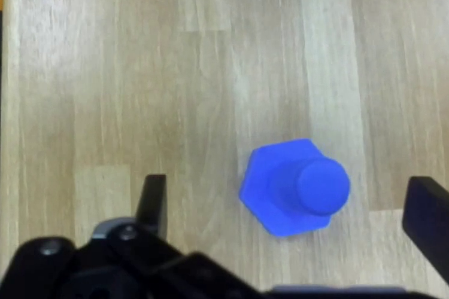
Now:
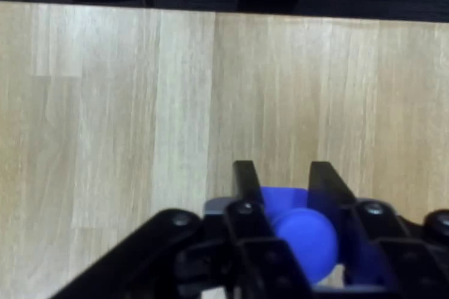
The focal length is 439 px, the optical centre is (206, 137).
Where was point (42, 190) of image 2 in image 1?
[204, 142]
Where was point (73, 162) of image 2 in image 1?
[232, 112]
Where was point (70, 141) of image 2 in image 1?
[227, 92]
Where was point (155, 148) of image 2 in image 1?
[310, 92]
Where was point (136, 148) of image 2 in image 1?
[291, 93]
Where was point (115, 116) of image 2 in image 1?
[267, 64]
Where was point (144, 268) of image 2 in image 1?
on the gripper
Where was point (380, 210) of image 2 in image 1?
on the gripper
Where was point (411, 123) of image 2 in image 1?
out of view
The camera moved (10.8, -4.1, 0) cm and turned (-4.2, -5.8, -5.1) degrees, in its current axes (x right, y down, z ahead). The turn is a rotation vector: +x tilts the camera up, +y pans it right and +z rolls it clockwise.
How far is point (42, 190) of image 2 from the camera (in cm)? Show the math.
In image 1: (204, 142)
Lens distortion: small
Corrected for the turn = (204, 142) rotated by (4.2, 5.8, 5.1) degrees = (250, 112)
Parallax in x = 250 - 42 = 208 px
Pixels from centre = 250 - 206 = 44 px
Depth = (focal length × move right - pixels from centre × move ahead) / parallax = (439 × 10.8 - 44 × 0) / 208 = (4741.2 - 0) / 208 = 4741.2 / 208 = 22.8 cm
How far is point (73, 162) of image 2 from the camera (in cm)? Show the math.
In image 1: (232, 112)
Lens distortion: small
Corrected for the turn = (232, 112) rotated by (4.2, 5.8, 5.1) degrees = (281, 84)
Parallax in x = 281 - 73 = 208 px
Pixels from centre = 281 - 206 = 75 px
Depth = (focal length × move right - pixels from centre × move ahead) / parallax = (439 × 10.8 - 75 × 0) / 208 = (4741.2 - 0) / 208 = 4741.2 / 208 = 22.8 cm
